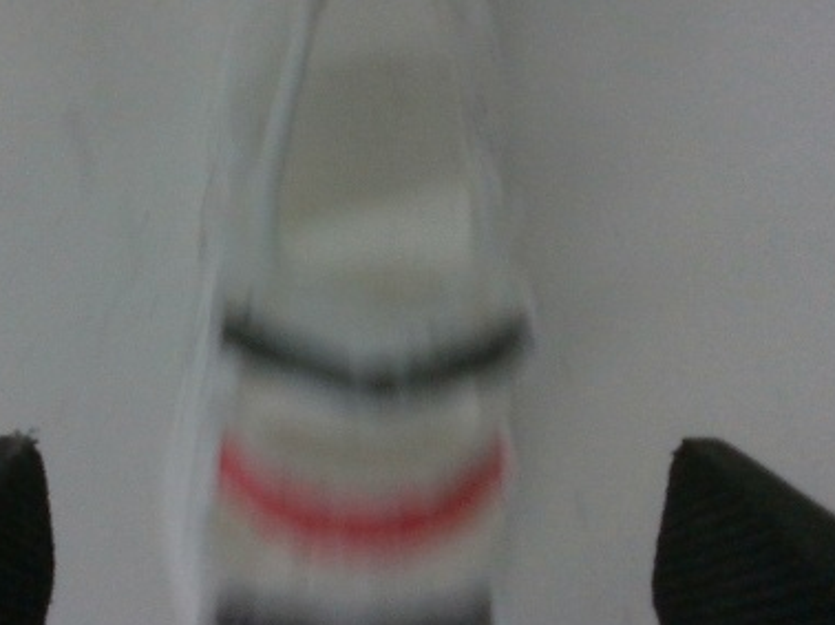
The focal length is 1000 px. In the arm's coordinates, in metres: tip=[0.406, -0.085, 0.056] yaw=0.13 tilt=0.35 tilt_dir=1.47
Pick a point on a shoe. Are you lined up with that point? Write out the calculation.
Shoe: pixel (361, 365)
Spot straight below the gripper: (315, 462)
Error right in the image: about 0.008 m
Error up in the image: about 0.015 m
Image right, in the arm's axes = (cos(yaw), sin(yaw)) = (cos(0.13), sin(0.13)) = (0.992, 0.130)
Image up, in the arm's axes = (-sin(yaw), cos(yaw)) = (-0.130, 0.992)
Move = error right * image right + error up * image up = 0.008 * (0.992, 0.130) + 0.015 * (-0.130, 0.992) = (0.006, 0.016) m
Goal = tip + move = (0.406, -0.085) + (0.006, 0.016) = (0.412, -0.069) m
Distance to move = sqrt(0.006^2 + 0.016^2) = 0.017 m
Lined up (within 0.02 m)? 0.017 < 0.02, so yes
